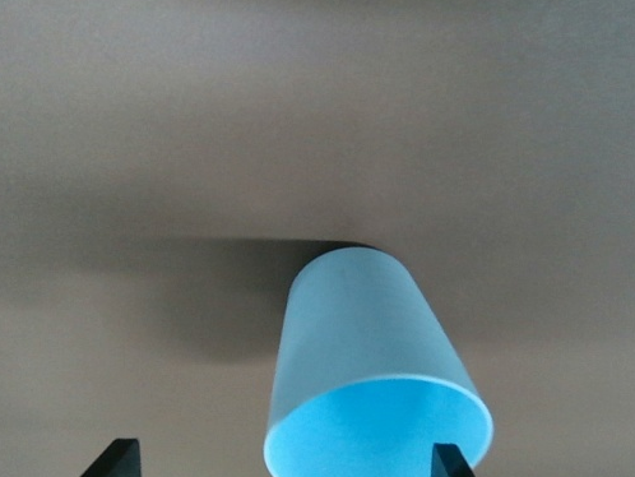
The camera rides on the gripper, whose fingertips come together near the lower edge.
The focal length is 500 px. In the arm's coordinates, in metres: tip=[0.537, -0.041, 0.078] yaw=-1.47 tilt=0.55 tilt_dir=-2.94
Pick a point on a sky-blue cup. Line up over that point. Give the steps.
Sky-blue cup: at (337, 429)
Going straight down, the gripper lands at: (286, 452)
Error right in the picture ≈ 0.020 m
Error up in the picture ≈ -0.026 m, after correcting for the viewing angle (in raw pixels, the point is above the landing spot)
Picture right, in the arm's axes = (cos(yaw), sin(yaw)) = (cos(-1.47), sin(-1.47)) = (0.101, -0.995)
Picture up, in the arm's axes = (-sin(yaw), cos(yaw)) = (0.995, 0.101)
Move = error right × picture right + error up × picture up = 0.020 × (0.101, -0.995) + (-0.026) × (0.995, 0.101) = (-0.024, -0.023) m
Goal = tip + move = (0.537, -0.041) + (-0.024, -0.023) = (0.513, -0.064) m
Length of the move = √((-0.024)² + (-0.023)²) = 0.033 m
Already lined up (within 0.02 m)? 0.033 ≥ 0.02, so no
